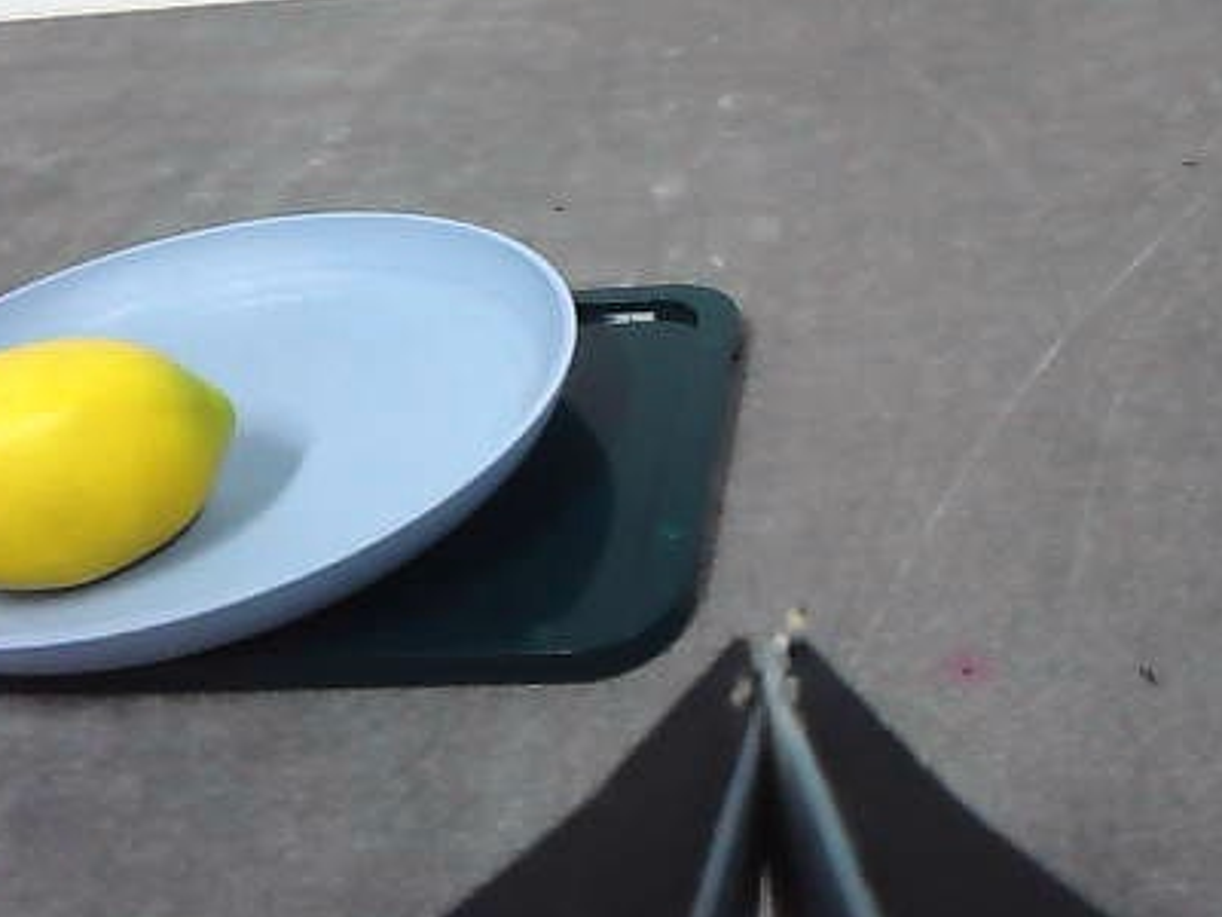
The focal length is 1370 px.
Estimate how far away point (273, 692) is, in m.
0.307
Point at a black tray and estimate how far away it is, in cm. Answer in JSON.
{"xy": [569, 579], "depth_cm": 32.2}
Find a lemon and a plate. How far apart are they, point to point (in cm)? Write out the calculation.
Lemon: pixel (47, 460), depth ≈ 30.5 cm
Plate: pixel (386, 349), depth ≈ 40.7 cm
Difference across the image ≈ 5.4 cm
Depth difference = 40.7 - 30.5 = 10.2 cm
Total distance = √(difference across the image² + depth difference²) = √(5.4² + 10.2²) = 11.5 cm
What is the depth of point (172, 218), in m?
0.533
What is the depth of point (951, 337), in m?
0.404
